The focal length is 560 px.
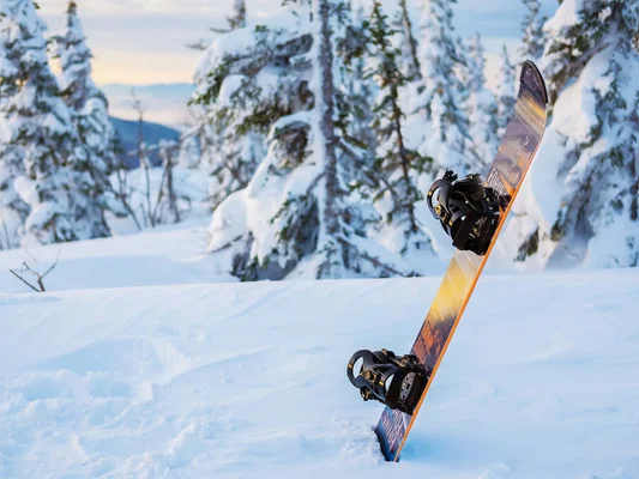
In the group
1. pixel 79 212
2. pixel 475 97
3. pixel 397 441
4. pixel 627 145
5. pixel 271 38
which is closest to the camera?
pixel 397 441

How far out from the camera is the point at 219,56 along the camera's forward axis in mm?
10207

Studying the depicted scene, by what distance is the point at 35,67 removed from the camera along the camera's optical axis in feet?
69.5

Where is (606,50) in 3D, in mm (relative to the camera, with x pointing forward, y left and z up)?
(12344, -6250, 4119)

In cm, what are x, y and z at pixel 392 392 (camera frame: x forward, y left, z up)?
(299, -39, -81)

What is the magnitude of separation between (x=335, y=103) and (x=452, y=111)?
16.1 meters

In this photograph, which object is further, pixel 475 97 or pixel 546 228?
pixel 475 97

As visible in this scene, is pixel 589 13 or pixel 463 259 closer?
pixel 463 259

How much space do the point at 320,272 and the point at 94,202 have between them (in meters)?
17.7

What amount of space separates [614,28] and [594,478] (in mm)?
12137

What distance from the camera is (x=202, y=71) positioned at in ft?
33.9

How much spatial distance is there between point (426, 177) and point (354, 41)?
1516 cm

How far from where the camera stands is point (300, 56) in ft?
34.2

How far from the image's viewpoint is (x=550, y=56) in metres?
12.8

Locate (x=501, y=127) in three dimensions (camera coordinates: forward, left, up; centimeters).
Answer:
(4068, -1314, 808)

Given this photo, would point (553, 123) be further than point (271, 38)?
Yes

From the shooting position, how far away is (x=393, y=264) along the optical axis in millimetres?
11025

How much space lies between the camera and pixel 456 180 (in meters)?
3.06

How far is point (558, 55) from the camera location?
1274 cm

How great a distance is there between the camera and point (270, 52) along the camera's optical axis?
34.5 ft

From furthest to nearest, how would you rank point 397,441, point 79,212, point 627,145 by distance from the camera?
point 79,212 > point 627,145 > point 397,441

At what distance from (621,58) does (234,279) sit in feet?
31.7

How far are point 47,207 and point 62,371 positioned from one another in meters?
20.3
